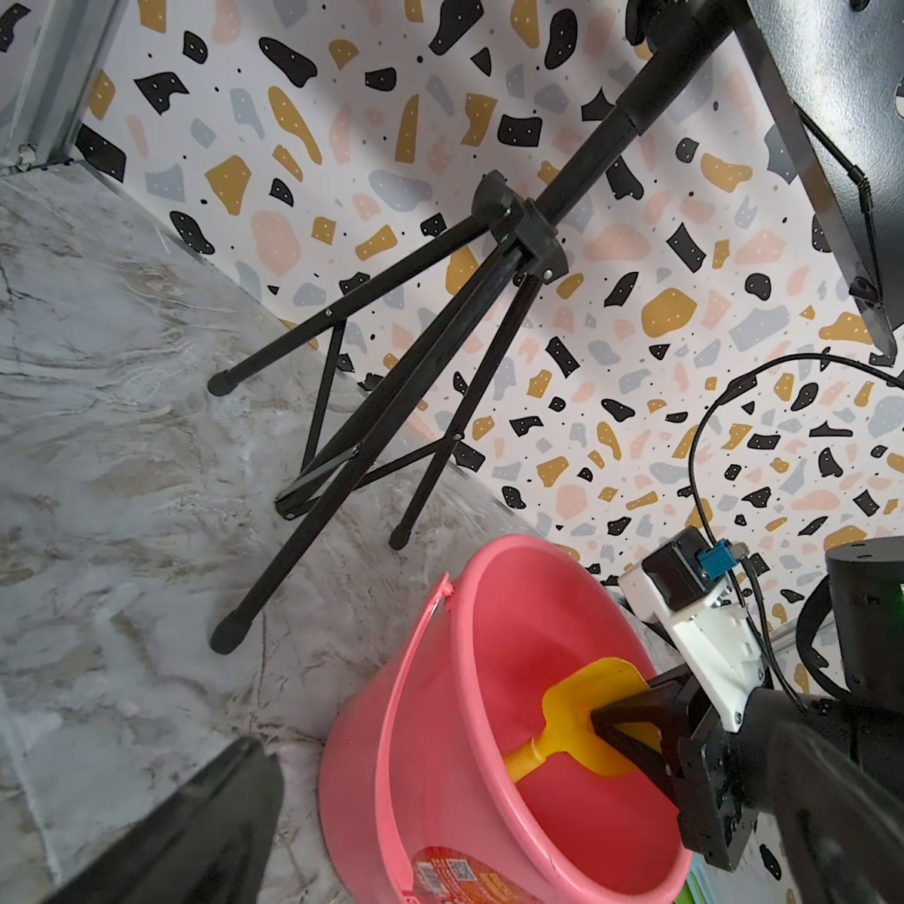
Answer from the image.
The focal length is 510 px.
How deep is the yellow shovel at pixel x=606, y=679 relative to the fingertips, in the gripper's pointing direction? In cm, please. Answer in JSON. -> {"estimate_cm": 16.3}
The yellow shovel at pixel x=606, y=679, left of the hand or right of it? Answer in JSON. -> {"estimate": "right"}
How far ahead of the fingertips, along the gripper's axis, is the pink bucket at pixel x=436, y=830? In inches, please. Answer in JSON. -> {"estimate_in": 3.4}
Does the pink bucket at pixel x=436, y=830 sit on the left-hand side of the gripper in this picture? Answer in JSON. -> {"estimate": true}
